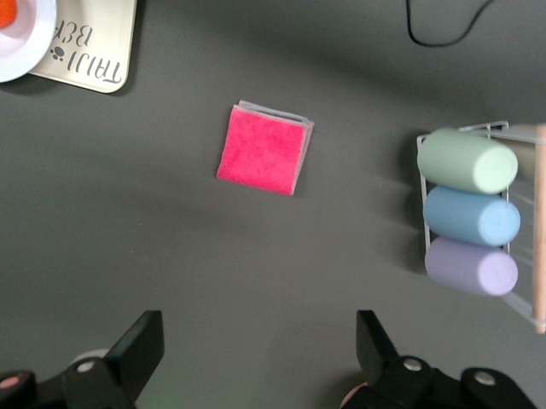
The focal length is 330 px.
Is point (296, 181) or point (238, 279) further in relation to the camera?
point (238, 279)

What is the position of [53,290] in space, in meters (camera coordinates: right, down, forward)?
(-0.395, 0.150, 0.581)

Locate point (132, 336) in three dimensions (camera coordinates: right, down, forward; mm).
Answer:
(-54, 50, 124)

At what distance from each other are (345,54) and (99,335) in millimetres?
638

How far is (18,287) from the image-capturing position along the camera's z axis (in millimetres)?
581

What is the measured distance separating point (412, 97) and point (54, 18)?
1.750 ft

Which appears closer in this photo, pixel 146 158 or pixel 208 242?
pixel 146 158

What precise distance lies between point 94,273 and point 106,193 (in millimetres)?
147

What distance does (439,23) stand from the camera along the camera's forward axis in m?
0.47

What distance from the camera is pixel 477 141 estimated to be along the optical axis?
36.9 centimetres

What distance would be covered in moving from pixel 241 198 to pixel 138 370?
0.41 m

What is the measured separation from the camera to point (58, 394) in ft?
0.33

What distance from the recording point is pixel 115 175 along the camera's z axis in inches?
20.74

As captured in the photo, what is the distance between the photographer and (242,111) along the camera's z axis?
0.48 metres

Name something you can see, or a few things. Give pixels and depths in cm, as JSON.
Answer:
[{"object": "tray", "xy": [94, 51], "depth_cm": 48.0}, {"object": "plate", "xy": [25, 43], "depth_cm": 47.8}]

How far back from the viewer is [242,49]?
479mm

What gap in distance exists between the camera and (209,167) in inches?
20.52

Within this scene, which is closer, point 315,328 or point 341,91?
point 341,91
